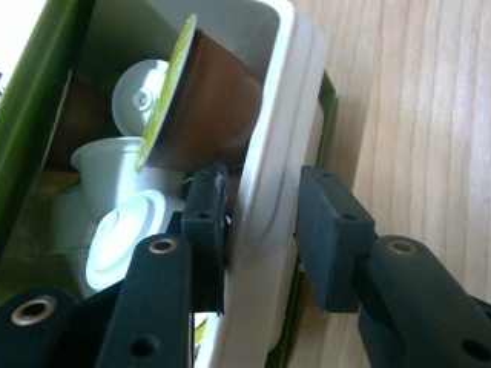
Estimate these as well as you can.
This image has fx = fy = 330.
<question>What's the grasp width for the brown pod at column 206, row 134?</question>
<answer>Maybe 1.0 in.</answer>
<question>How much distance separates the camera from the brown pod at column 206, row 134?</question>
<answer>It's 3.8 in away.</answer>
